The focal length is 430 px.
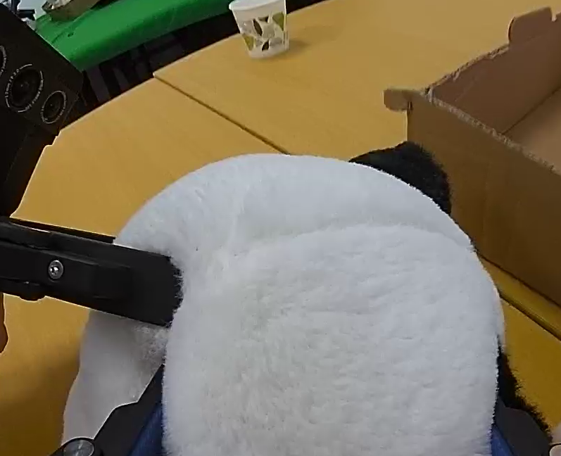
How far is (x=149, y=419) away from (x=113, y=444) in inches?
0.44

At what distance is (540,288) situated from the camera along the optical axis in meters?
0.193

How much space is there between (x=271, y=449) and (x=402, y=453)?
1.08 inches

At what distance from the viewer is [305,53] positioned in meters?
0.493

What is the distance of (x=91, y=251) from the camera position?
0.107m

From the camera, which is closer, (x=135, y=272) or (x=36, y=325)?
(x=135, y=272)

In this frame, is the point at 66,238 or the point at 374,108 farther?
the point at 374,108

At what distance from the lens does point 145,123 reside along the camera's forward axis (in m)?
0.452

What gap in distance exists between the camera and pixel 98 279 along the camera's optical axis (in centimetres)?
10.3

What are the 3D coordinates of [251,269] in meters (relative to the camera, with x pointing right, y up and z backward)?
(-0.007, -0.009, -0.096)

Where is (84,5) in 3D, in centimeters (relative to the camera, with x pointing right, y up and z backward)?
(-65.8, 73.2, -117.8)

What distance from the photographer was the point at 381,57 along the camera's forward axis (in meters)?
0.450

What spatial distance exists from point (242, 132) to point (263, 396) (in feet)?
1.066

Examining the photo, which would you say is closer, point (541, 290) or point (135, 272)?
point (135, 272)

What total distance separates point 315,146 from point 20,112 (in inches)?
9.04

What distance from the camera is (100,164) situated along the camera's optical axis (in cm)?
41.1

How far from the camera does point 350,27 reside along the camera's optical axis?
0.540 m
